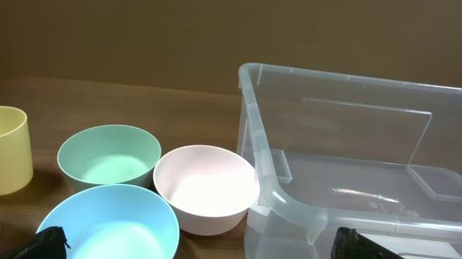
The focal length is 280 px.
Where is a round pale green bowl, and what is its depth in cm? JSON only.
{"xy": [109, 155], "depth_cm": 39.9}
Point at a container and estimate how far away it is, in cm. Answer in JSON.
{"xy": [206, 185], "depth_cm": 36.8}
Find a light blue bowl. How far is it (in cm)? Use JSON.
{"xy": [117, 220], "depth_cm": 29.5}
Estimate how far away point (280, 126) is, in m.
0.413
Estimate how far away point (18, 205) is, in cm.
30.9
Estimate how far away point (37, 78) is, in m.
0.599
